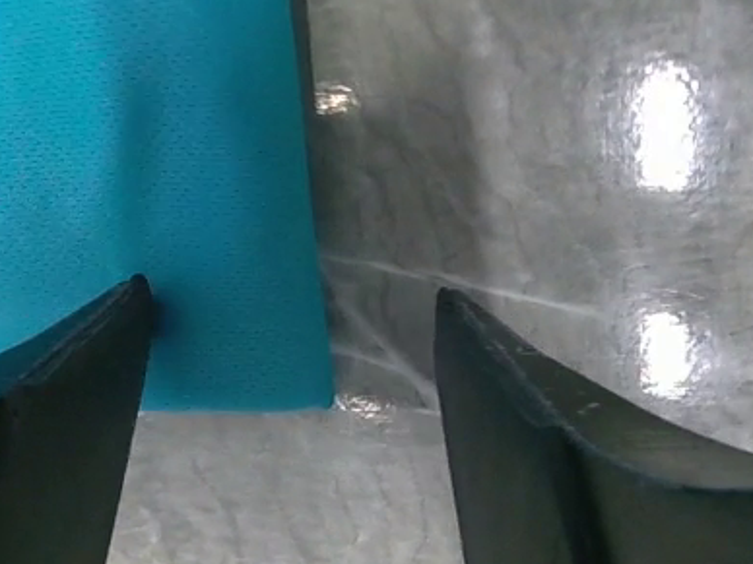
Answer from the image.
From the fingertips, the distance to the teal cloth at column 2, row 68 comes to 2.8 inches.
